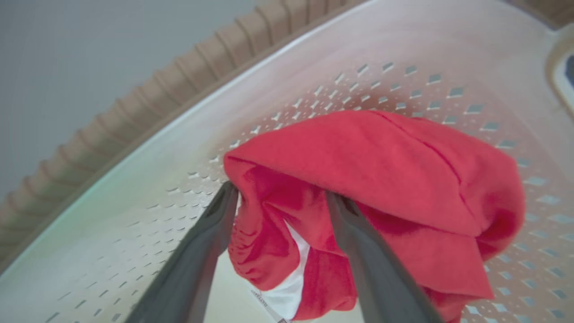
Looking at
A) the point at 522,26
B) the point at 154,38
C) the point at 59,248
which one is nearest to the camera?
the point at 522,26

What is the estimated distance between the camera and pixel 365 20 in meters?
0.092

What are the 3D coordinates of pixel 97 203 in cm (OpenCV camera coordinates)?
(-9.3, 1.6, 10.3)

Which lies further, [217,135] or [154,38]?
[154,38]

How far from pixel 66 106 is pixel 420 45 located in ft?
1.105

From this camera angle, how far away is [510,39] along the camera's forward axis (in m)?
0.077

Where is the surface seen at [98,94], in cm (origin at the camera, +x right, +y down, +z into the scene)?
(-21.1, -8.5, 23.3)

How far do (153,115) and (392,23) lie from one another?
0.356 feet

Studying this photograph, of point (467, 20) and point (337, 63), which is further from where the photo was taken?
point (337, 63)

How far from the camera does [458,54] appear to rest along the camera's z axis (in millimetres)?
93

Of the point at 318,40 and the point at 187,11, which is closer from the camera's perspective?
the point at 318,40

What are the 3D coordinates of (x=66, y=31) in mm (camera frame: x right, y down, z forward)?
(-259, -164, 236)

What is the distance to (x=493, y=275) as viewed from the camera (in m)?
0.140

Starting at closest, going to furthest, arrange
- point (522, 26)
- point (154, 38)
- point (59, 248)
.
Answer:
point (522, 26), point (59, 248), point (154, 38)

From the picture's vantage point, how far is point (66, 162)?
7.7 centimetres

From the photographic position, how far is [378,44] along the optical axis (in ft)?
0.337

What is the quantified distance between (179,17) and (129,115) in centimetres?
23.5

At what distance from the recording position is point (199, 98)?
93 mm

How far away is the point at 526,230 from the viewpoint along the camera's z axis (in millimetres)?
115

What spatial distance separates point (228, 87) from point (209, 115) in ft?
0.056

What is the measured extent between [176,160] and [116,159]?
27 millimetres

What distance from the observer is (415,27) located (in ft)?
0.301
